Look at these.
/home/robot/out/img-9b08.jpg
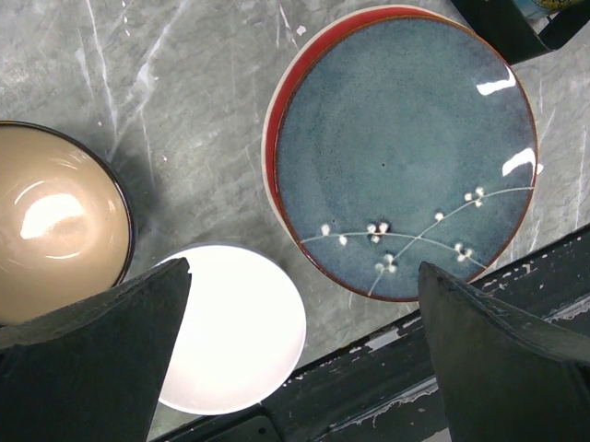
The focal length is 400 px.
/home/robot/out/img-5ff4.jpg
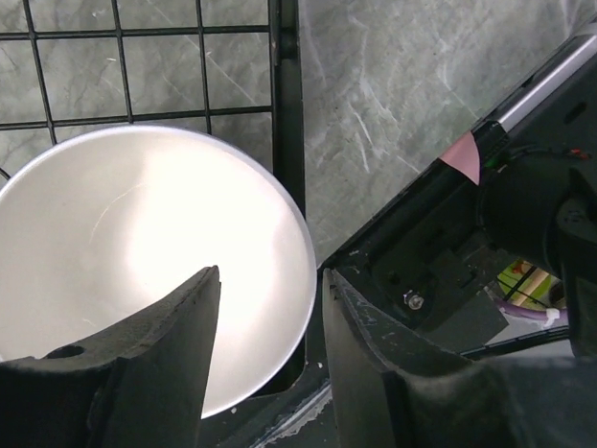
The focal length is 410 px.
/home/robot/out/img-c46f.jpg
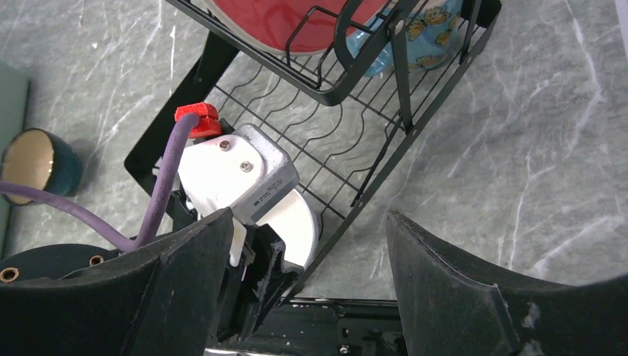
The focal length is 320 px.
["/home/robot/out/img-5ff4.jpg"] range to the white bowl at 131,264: 192 millimeters
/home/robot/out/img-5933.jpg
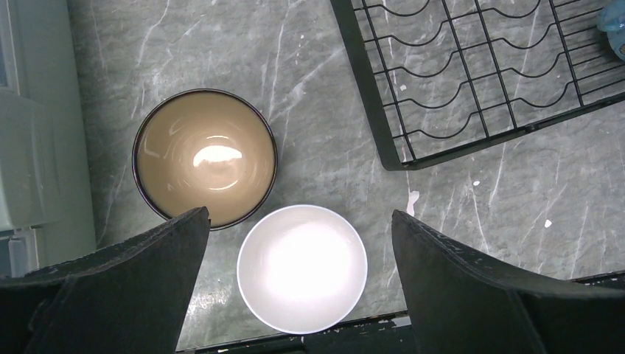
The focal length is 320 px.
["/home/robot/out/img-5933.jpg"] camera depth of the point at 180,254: 117 millimeters
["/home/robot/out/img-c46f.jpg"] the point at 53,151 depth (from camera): 481 millimeters
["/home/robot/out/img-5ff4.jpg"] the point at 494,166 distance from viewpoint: 248 millimeters
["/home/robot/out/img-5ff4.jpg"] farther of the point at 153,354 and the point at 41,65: The point at 41,65
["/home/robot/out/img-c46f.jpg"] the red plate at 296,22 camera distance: 162 millimeters
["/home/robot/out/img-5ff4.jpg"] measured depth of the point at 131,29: 199 millimeters
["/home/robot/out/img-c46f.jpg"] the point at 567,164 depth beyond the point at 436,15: 56 millimeters
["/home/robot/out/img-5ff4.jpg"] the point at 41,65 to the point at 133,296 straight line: 120 millimeters
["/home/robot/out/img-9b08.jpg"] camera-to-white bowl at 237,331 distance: 276 millimeters
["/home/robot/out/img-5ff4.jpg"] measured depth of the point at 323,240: 252 millimeters
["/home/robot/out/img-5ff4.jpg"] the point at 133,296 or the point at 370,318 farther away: The point at 133,296
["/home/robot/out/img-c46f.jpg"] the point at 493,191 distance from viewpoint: 357 millimeters
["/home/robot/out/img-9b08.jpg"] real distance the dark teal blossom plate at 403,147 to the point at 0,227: 289 millimeters
